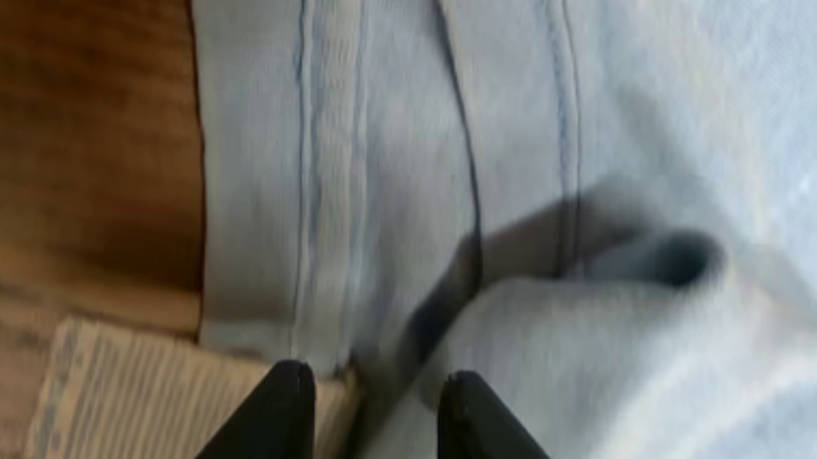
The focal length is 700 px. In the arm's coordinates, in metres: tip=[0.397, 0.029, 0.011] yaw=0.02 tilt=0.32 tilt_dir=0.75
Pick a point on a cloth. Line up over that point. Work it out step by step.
Cloth: at (621, 1)
Going straight down, the gripper lands at: (348, 331)
Gap right in the image ≈ 0.045 m
Gap up in the image ≈ 0.053 m
Image right, in the arm's axes = (cos(yaw), sin(yaw)) = (cos(0.02), sin(0.02)) = (1.000, 0.020)
Image up, in the arm's axes = (-sin(yaw), cos(yaw)) = (-0.020, 1.000)
Move = gap right * image right + gap up * image up = 0.045 * (1.000, 0.020) + 0.053 * (-0.020, 1.000) = (0.044, 0.054) m
New position = tip + move = (0.397, 0.029) + (0.044, 0.054) = (0.441, 0.083) m
Distance to move = sqrt(0.044^2 + 0.054^2) = 0.070 m
Lined up already (within 0.02 m)? 0.070 >= 0.02, so no
